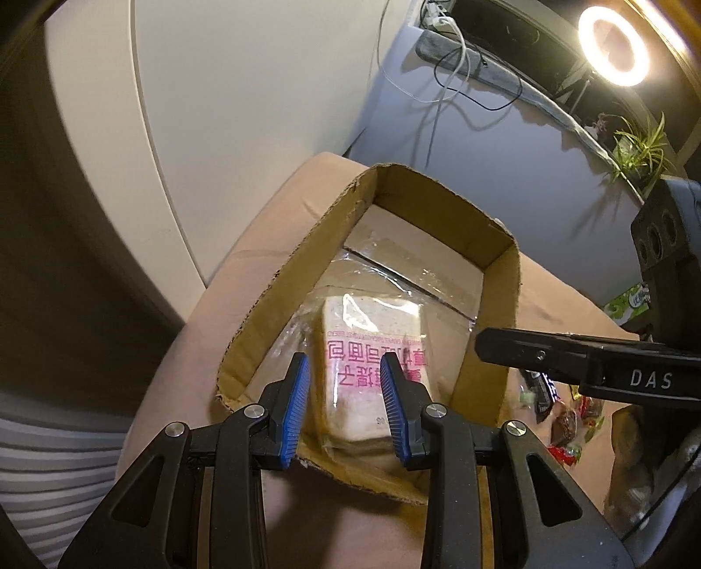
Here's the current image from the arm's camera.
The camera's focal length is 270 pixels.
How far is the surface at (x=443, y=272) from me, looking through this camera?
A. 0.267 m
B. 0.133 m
A.
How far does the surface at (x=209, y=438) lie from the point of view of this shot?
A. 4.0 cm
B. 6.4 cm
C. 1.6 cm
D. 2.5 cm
B.
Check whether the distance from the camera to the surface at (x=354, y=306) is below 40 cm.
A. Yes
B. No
A.
